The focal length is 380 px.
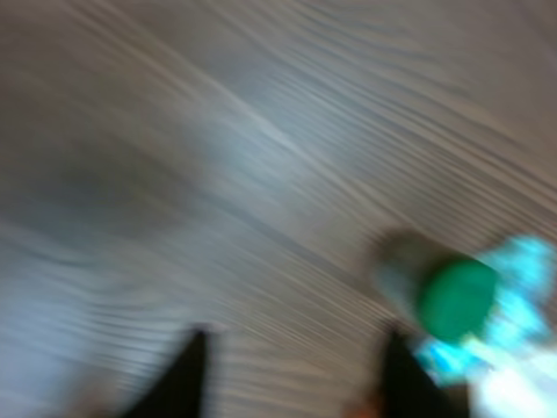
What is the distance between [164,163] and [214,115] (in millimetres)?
51

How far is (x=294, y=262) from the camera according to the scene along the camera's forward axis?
32.2 cm

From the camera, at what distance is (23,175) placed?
0.843 feet

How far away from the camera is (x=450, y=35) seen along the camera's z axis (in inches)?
12.21

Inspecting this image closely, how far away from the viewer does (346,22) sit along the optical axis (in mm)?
287

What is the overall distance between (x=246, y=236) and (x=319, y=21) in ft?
0.571

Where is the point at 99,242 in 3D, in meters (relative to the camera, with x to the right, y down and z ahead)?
(-0.132, 0.024, 0.279)

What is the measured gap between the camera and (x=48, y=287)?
27.7 cm

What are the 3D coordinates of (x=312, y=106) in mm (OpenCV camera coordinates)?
(27, -80, 295)

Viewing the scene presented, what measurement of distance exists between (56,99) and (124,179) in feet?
0.221

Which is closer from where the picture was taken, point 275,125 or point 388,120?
point 275,125

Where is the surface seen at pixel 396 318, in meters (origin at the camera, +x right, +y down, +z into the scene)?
(0.114, 0.106, 0.362)

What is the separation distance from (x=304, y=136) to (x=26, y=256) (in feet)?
0.730

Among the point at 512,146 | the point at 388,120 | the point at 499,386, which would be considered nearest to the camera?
the point at 388,120

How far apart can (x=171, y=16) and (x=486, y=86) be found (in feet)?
0.883

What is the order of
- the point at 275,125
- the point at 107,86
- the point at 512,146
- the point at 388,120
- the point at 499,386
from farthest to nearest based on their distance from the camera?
the point at 499,386 → the point at 512,146 → the point at 388,120 → the point at 275,125 → the point at 107,86

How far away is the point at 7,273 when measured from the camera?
0.269 metres

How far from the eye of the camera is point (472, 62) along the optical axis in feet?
1.055

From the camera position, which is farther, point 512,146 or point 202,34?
point 512,146

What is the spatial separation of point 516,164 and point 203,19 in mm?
310

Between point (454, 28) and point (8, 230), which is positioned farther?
point (454, 28)

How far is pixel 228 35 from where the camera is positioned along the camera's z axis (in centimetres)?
26.8

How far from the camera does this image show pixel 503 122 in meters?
0.343
